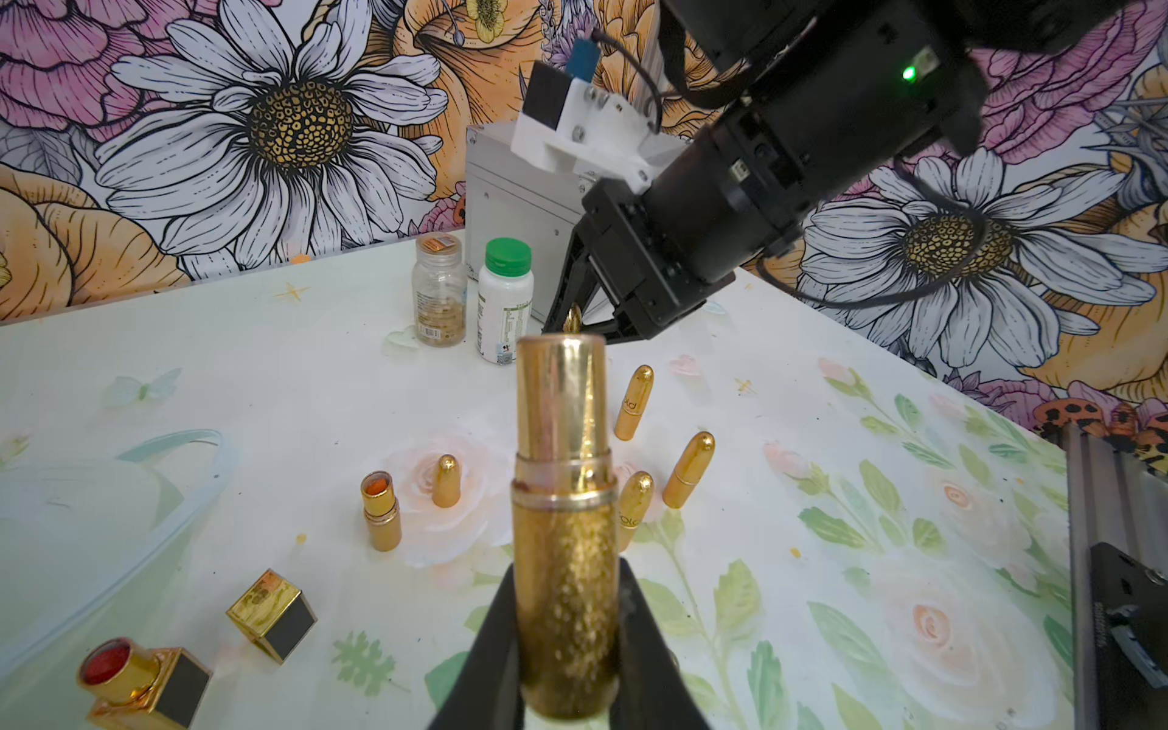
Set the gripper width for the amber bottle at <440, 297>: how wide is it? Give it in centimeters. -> 4.9cm
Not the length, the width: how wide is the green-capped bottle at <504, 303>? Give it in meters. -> 0.048m
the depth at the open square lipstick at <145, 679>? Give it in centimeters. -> 17.1cm
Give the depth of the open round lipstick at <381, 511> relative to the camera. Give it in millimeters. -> 242mm
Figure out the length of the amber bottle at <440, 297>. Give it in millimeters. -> 102mm
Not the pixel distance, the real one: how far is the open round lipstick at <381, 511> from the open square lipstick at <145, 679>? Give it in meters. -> 0.104m
